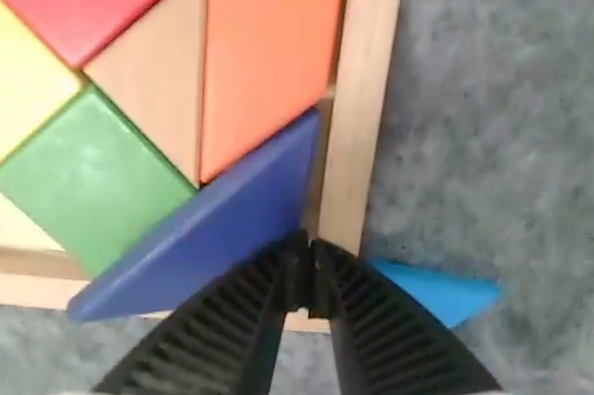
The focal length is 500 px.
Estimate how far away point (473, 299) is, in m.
0.125
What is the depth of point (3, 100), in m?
0.108
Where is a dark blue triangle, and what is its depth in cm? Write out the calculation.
Pixel: (250, 207)
Opposite edges: (90, 319), (309, 166)
Apparent size = sqrt((309 - 90)^2 + (319 - 166)^2) = 267 px
Actual size ≈ 5.7 cm
Distance = focal length * actual size / apparent size = 500 * 5.7 / 267 = 10.7 cm
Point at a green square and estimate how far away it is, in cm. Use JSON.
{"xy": [86, 177], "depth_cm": 11.4}
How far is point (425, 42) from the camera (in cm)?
11.1
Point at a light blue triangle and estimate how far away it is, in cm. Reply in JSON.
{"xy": [455, 299], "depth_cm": 12.5}
